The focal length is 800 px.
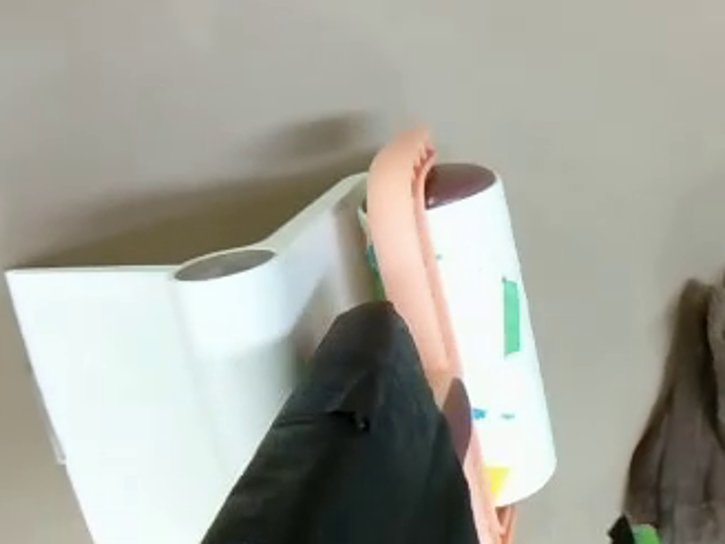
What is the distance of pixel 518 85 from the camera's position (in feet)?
0.936

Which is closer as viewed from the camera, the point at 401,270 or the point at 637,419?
the point at 401,270

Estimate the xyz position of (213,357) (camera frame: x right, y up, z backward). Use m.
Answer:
(-0.032, -0.018, -0.168)

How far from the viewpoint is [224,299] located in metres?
0.164

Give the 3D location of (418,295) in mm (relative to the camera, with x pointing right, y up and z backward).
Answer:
(14, -6, -199)

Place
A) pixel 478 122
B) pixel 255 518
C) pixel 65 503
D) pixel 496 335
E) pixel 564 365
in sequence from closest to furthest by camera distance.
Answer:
1. pixel 255 518
2. pixel 496 335
3. pixel 65 503
4. pixel 478 122
5. pixel 564 365

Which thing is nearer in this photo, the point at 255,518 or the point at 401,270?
the point at 255,518

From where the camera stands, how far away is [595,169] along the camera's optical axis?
30.5cm

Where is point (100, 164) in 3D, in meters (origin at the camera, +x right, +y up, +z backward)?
(-0.081, 0.034, -0.238)

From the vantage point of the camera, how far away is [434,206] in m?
0.216

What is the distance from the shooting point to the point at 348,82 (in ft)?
0.861

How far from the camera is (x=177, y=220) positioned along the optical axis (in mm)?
250

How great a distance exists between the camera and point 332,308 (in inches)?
7.76

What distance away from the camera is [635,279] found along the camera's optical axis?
1.060 feet

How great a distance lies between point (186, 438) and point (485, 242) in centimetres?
9.7

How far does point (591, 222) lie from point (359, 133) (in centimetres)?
10.5

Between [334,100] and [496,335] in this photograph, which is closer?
[496,335]

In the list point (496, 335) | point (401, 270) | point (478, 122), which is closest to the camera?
point (401, 270)

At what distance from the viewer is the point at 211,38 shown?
0.243 meters

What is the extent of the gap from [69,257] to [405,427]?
136 mm

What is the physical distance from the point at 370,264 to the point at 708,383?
0.668 feet

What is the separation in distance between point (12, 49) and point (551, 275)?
0.692 feet

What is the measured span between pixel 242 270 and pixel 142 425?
75 millimetres
